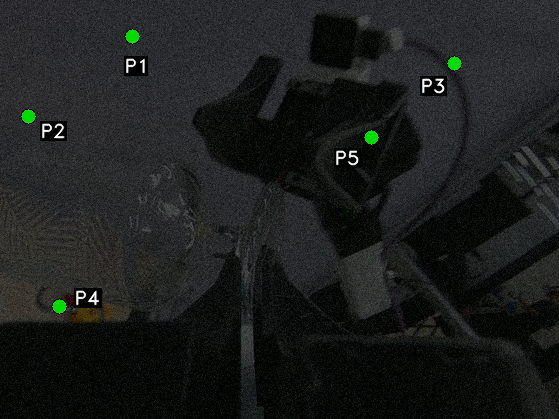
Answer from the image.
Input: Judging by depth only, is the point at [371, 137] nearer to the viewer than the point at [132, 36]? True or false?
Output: true
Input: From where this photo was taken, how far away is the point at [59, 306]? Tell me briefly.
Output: 0.620 m.
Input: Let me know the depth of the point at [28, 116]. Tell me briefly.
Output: 0.698 m.
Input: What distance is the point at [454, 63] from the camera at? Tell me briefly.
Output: About 0.676 m from the camera.
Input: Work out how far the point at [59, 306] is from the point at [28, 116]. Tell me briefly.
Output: ~0.374 m
